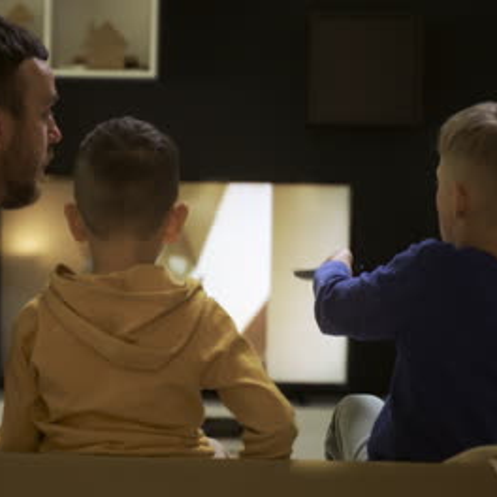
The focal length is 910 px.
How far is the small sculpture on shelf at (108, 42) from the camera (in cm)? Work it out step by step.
Edge pixels: (106, 21), (105, 69)
Physical size: about 21.7 cm
Apparent size = sqrt((106 - 105)^2 + (69 - 21)^2) = 48 px
Depth = focal length * physical size / apparent size = 910 * 21.7 / 48 = 411.4 cm
